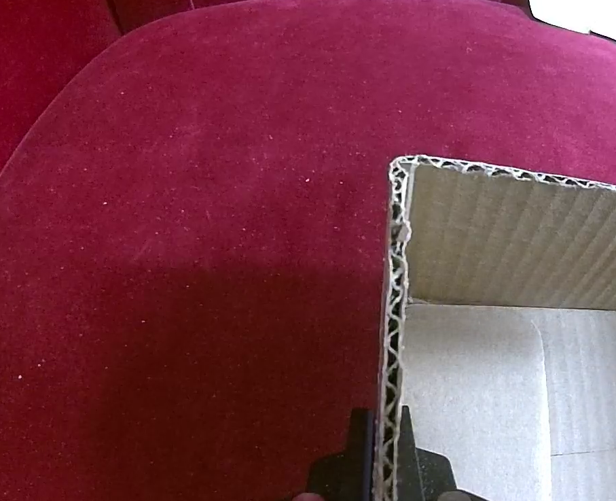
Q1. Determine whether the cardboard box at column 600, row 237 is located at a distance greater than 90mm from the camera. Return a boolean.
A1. true

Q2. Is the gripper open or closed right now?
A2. Closed on the box's wall, or nearly so

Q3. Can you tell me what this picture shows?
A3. An open, empty cardboard box sits on a red, velvety cushioned surface, with dark gripper fingers on either side of one of its walls.

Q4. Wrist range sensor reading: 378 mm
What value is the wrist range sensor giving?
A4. The wrist range sensor reads 378 mm.

